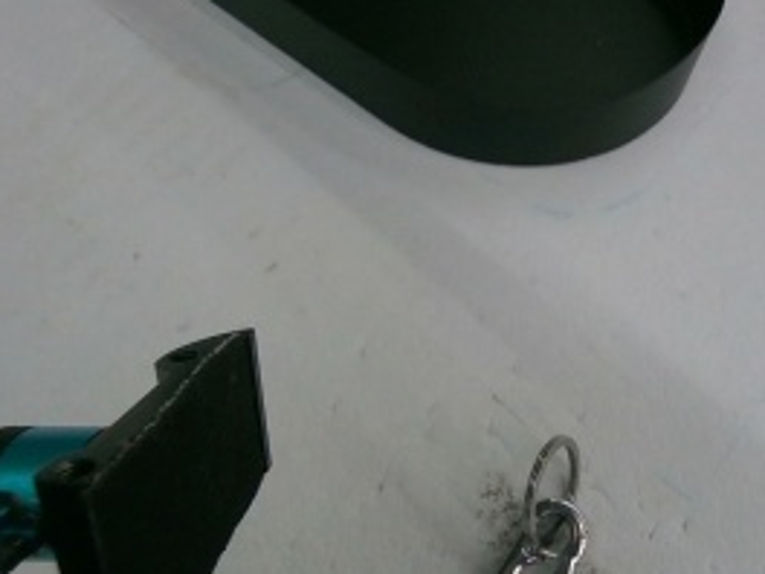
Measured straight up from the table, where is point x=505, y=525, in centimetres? 0.0 cm
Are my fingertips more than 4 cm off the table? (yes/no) yes
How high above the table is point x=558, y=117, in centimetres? 2.5 cm
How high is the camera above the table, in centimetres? 18.2 cm
